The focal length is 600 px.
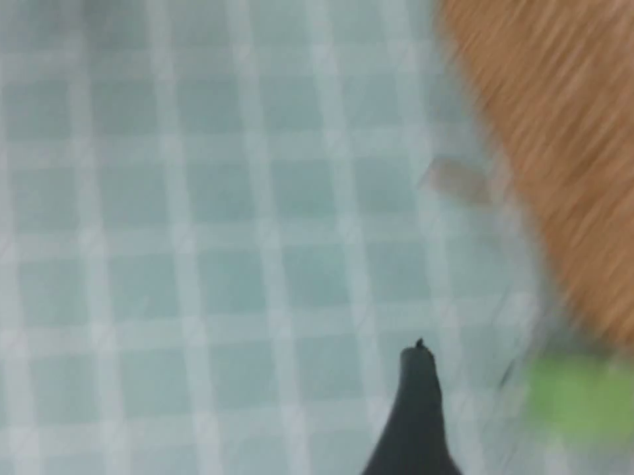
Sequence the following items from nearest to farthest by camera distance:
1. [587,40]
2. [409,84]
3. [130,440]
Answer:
[587,40] < [130,440] < [409,84]

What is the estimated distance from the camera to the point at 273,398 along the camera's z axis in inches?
11.04

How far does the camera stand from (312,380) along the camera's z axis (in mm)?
283

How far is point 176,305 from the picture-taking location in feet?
0.939

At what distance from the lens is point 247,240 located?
29.5 centimetres

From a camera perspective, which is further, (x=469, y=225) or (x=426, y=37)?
(x=426, y=37)

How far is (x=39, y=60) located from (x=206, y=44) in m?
0.083

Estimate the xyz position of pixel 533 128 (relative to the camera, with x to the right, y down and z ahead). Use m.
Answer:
(0.085, -0.043, 0.235)

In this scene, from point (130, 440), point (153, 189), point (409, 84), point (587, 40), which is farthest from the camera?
point (409, 84)

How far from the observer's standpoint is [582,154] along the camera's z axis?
0.697ft

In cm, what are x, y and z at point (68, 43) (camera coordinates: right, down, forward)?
(-12.7, -10.0, 31.5)

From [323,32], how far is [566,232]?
17.3 centimetres

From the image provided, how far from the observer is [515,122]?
0.245 meters

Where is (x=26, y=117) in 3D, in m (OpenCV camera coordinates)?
(-0.142, -0.059, 0.301)

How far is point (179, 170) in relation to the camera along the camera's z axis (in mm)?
301

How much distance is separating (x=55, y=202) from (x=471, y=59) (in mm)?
204

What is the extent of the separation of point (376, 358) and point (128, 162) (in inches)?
6.11

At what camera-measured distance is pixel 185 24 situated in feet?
1.063

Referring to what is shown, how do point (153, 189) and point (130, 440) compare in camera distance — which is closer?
point (130, 440)

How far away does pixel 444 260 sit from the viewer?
299mm

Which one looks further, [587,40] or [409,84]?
[409,84]

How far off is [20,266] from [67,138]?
6.6cm

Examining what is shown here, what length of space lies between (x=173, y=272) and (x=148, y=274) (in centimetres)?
1.1
